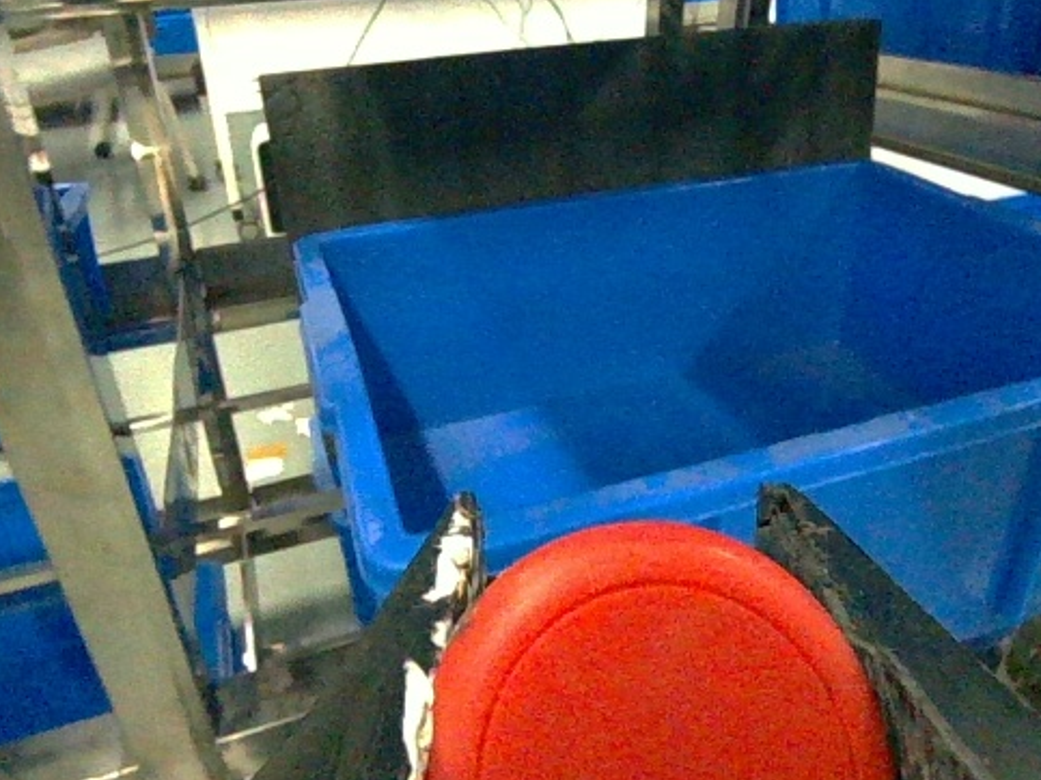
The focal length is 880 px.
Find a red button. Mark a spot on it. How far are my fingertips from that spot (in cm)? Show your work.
Where the fingertips would meet: pixel (626, 520), depth ≈ 10.0 cm
Red button: pixel (658, 692), depth ≈ 6.8 cm
Ahead = object depth - fingertip depth = 6.8 - 10.0 = -3.2 cm
Right of the fingertips ≈ 0.0 cm
Down from the fingertips ≈ 0.6 cm
Distance = √(ahead² + right² + down²) = √((-3.2)² + 0.0² + 0.6²) = 3.3 cm
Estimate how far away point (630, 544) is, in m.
0.067
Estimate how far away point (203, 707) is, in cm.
40.6
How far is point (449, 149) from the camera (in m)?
0.605
